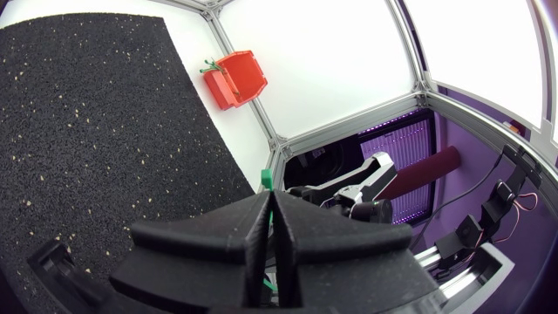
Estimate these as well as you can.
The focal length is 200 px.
1. Is the point at (319, 157) in excess of 100 inches from the lens?
no
2. is the point at (221, 153) closer than 8.1 inches to the camera
no
3. What's the straight distance from the point at (144, 58) over to the point at (275, 121) in inches? Number only.
25.3
4. Give me the range from the camera to the point at (275, 121). Measure in inches. Number only.
34.9
5. Find the distance between the point at (196, 180) and the camera. Measure in inches. Number only.
14.3
6. Of the point at (188, 103) and the point at (144, 58), which is a longer way from the camera?
point at (188, 103)
7. how far is it the point at (188, 103) to the point at (102, 141)
Measure in inches. Number only.
9.6
